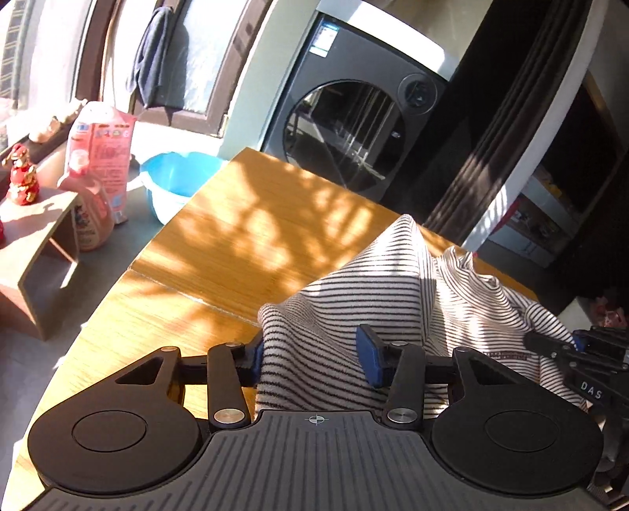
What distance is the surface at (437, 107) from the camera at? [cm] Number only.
106.2

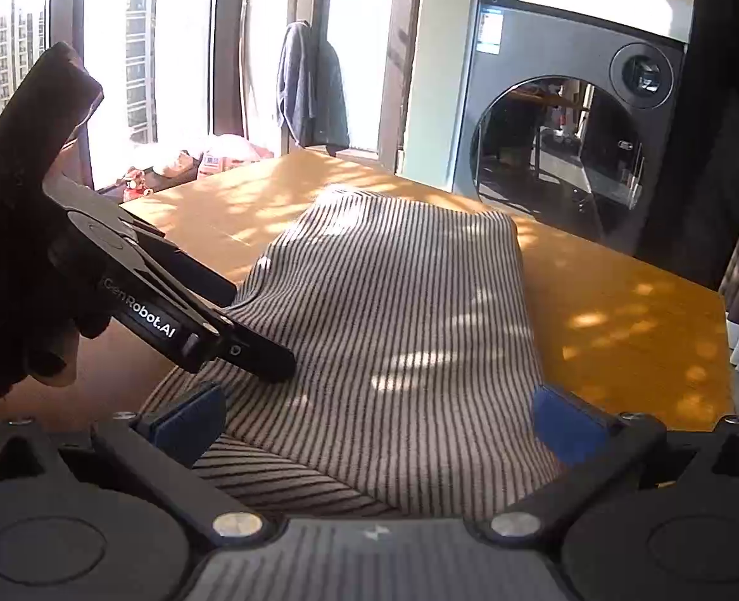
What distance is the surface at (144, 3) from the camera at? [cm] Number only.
106.4

